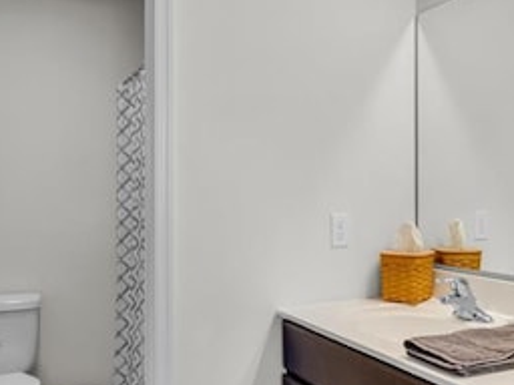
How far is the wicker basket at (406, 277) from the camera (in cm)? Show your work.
Edges: (378, 277), (435, 277)
Actual size: about 18.7 cm
Size in the image = 435 - 378 = 57 px
Focal length: about 610 px
Distance = focal length * actual size / size in the image = 610 * 18.7 / 57 = 200.1 cm
